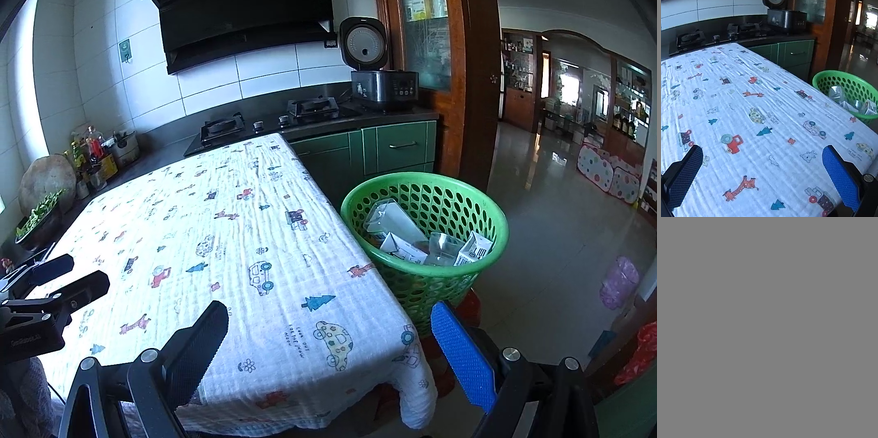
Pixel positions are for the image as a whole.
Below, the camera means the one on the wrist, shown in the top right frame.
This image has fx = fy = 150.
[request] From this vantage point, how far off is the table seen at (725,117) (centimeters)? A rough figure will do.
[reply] 29
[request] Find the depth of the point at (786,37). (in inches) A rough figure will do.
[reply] 38
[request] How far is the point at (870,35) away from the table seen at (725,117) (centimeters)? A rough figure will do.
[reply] 602
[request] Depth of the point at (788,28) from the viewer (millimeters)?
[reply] 1004
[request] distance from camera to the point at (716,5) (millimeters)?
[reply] 995
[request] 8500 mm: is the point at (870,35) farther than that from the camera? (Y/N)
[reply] N
